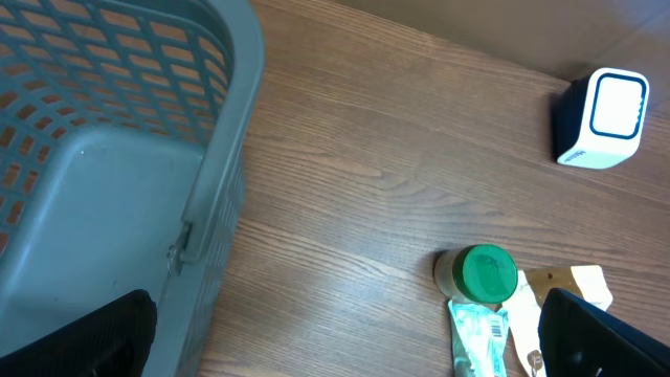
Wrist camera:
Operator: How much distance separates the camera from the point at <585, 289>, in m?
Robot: 0.456 meters.
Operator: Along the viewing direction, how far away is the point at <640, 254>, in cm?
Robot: 49.3 centimeters.
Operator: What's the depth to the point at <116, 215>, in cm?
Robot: 40.3 centimeters.
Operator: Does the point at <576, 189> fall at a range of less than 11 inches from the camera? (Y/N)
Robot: N.
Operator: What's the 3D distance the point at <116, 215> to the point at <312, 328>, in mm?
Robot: 273 millimeters.
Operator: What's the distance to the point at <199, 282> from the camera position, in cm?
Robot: 17.3 centimeters.
